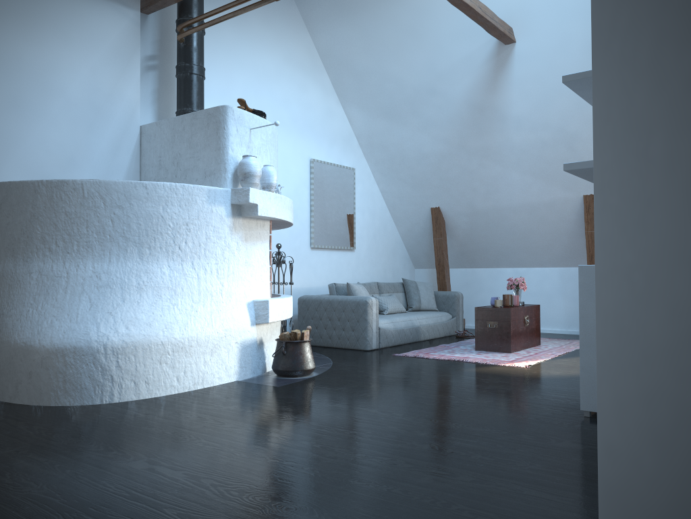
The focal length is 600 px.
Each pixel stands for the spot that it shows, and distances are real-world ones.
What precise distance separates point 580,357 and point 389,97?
5.31m

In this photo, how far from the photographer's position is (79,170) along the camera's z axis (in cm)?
524

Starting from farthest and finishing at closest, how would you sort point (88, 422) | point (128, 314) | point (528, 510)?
point (128, 314) → point (88, 422) → point (528, 510)

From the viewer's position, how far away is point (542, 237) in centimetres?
842

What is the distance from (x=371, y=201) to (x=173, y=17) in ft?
12.9

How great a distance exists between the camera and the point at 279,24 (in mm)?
7568

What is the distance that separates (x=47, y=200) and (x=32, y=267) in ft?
1.69

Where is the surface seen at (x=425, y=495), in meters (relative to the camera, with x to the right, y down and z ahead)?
(0.32, 0.93, 2.37)

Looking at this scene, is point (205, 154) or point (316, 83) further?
point (316, 83)

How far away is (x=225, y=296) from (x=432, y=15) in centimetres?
433

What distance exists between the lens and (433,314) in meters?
8.14

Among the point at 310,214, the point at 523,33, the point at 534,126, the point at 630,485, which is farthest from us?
the point at 310,214

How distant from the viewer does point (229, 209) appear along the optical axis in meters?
5.01

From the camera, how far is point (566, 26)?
6436 mm

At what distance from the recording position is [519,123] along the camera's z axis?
7438 mm

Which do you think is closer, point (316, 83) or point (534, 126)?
point (534, 126)

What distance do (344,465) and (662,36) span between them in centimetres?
211

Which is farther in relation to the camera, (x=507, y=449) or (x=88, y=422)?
(x=88, y=422)

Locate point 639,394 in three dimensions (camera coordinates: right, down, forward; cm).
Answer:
(75, 34, 152)

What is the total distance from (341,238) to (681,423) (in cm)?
717

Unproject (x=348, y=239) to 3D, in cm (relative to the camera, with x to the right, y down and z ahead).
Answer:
(4, -29, 858)

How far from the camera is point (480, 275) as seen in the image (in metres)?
9.37

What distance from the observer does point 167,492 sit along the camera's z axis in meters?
2.40
